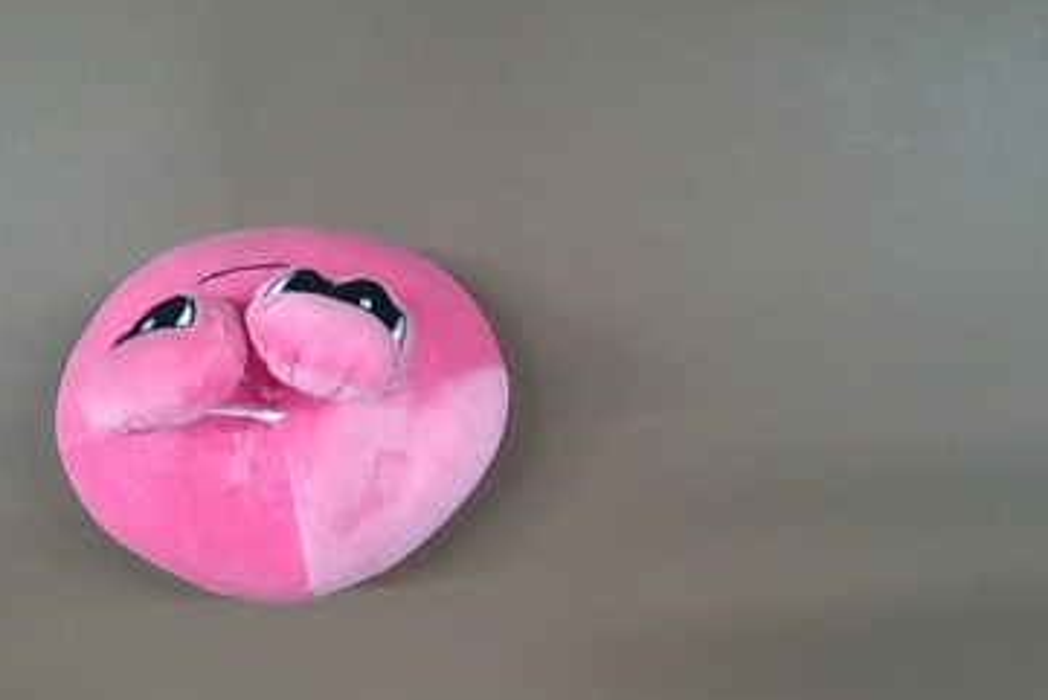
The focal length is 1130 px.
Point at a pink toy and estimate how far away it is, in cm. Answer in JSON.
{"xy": [285, 393], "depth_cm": 40.2}
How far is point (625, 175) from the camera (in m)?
0.522
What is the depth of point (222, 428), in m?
0.410
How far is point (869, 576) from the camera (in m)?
0.553
